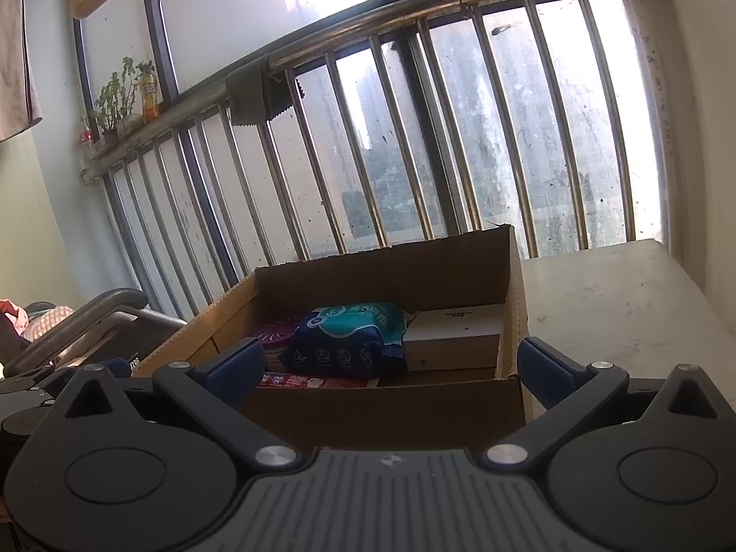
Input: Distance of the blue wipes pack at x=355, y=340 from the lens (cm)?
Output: about 36.5 centimetres
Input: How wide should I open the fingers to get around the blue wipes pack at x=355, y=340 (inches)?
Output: about 2.8 inches
